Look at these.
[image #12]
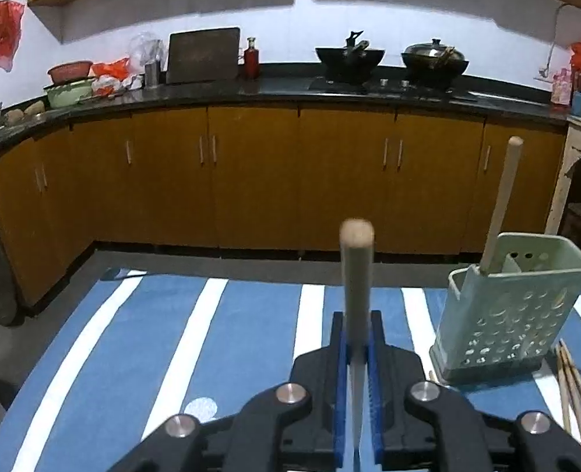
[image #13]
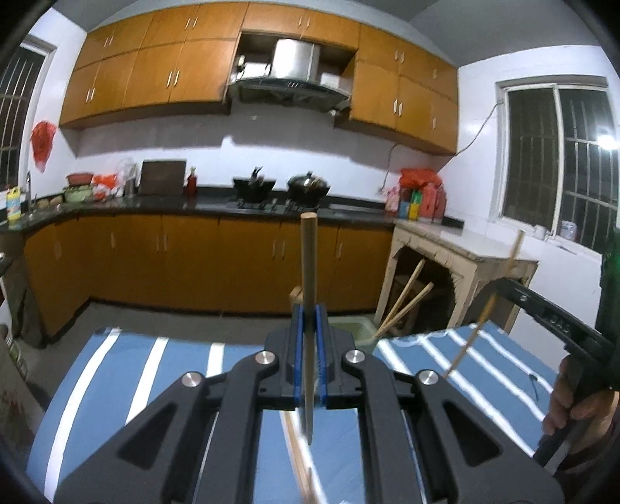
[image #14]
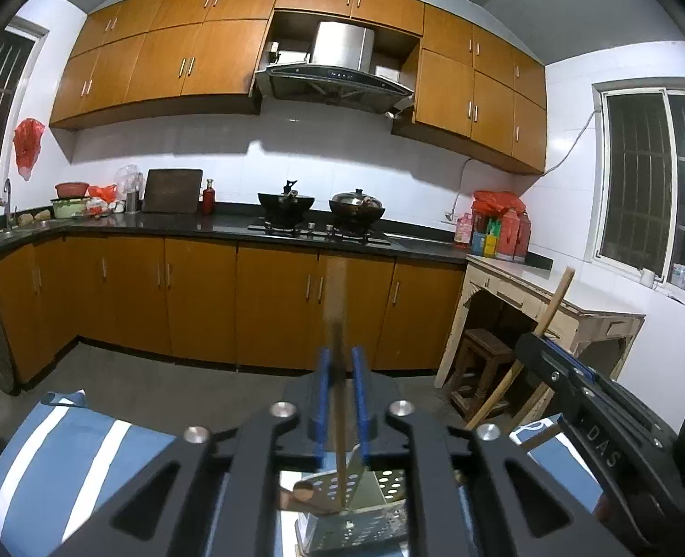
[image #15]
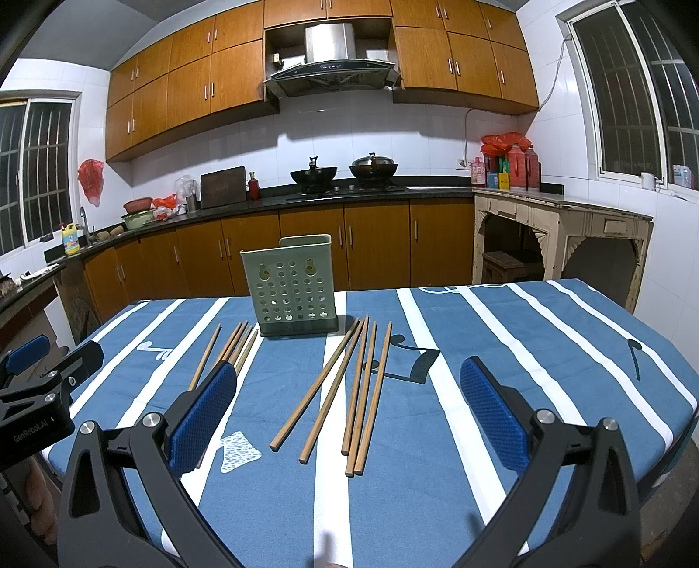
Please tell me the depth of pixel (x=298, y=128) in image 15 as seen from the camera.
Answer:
Roughly 1.78m
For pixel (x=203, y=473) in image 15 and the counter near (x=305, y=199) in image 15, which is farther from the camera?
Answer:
The counter near (x=305, y=199) in image 15
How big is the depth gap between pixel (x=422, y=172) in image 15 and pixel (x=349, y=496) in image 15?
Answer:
Roughly 1.73m
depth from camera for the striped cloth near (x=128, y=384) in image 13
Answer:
Roughly 0.29m
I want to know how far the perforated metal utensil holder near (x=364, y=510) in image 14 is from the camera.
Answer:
Roughly 0.15m
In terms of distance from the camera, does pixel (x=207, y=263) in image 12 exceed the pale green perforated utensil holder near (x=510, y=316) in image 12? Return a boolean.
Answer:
True
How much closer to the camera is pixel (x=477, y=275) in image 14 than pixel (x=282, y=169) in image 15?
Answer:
0.62m
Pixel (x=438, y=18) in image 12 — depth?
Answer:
Roughly 1.50m
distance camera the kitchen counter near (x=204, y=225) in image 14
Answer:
Roughly 1.27m
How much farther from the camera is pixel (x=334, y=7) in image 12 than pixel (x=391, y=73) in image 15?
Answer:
0.21m
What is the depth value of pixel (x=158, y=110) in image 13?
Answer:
Roughly 1.28m
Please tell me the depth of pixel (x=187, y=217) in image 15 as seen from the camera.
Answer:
Roughly 1.55m
